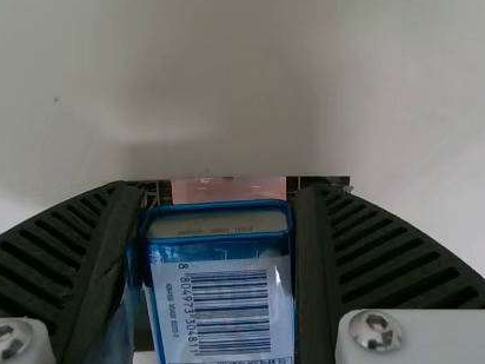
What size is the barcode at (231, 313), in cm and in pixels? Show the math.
True span ≈ 1.8 cm
Edge pixels: (195, 315), (268, 311)
Apparent span = √((268 − 195)² + (315 − 311)²) = 73 px
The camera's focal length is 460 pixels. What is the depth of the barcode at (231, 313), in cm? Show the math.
Distance from the camera = focal length × true span / apparent span = 460 × 1.8 / 73 = 11.3 cm
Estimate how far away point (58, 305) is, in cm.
8.1
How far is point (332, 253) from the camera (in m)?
0.092
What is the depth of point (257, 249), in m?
0.109
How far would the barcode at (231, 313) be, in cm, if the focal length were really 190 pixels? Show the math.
Distance from the camera = focal length × true span / apparent span = 190 × 1.8 / 73 = 4.7 cm
